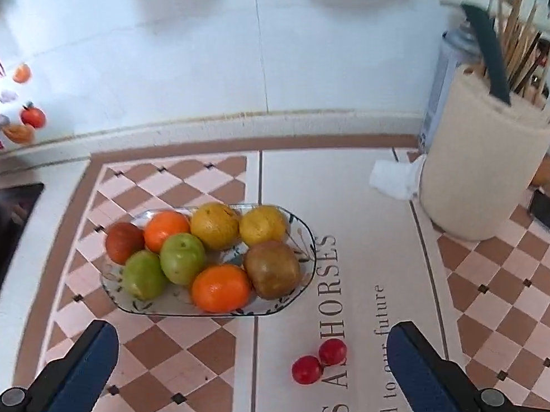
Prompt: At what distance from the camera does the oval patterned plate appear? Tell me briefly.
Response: About 40.4 centimeters from the camera.

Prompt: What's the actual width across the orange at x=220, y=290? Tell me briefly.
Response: I'd say 6.5 centimeters.

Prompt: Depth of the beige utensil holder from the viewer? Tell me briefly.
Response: Its depth is about 31.3 centimeters.

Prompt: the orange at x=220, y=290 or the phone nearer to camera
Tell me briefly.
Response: Pretty sure it's the orange.

